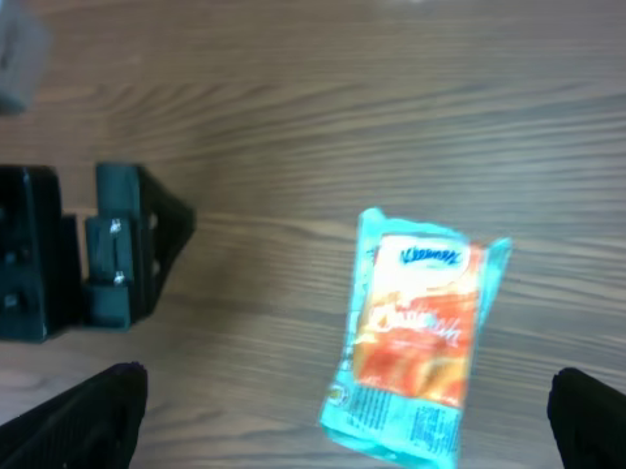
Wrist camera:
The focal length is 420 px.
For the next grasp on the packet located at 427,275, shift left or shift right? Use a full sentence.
Horizontally, the packet is offset from the gripper to the right.
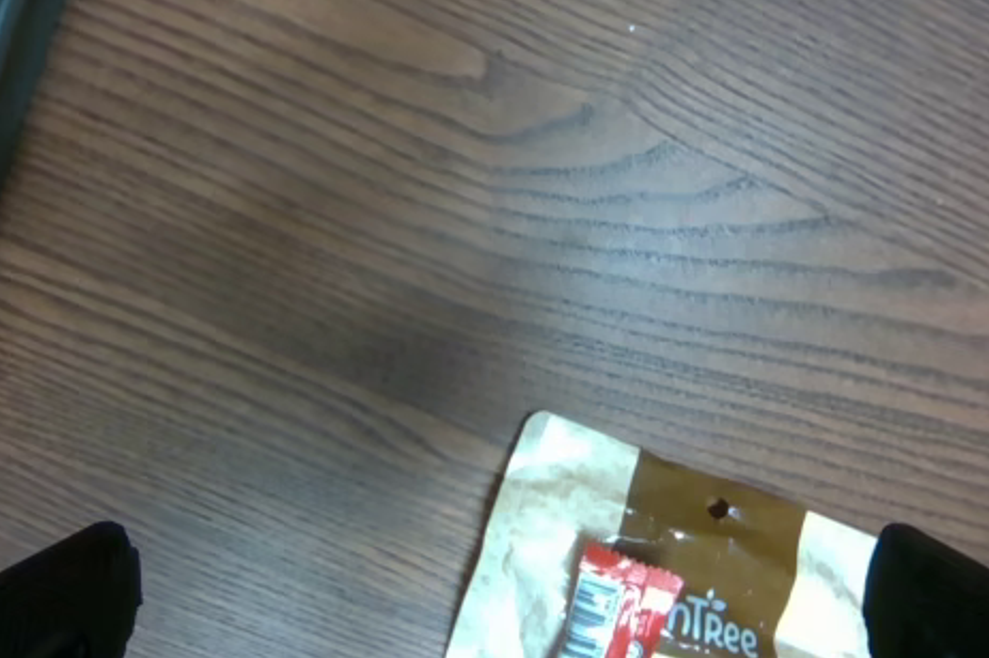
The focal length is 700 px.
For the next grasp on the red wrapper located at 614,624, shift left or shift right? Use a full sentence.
Horizontally, the red wrapper located at 614,624 is offset from the gripper to the right.
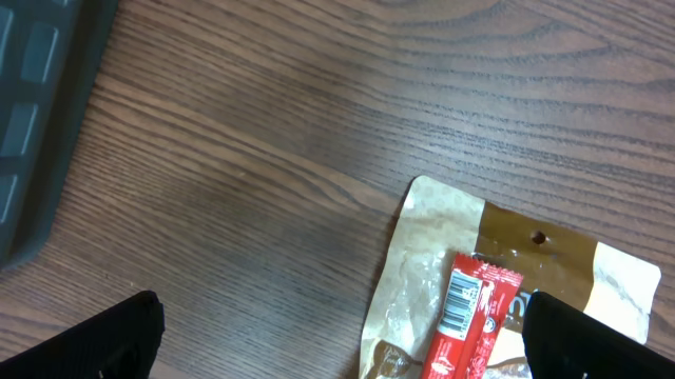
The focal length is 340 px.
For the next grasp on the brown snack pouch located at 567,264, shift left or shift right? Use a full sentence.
Horizontally, the brown snack pouch located at 567,264 is offset from the gripper to the right.
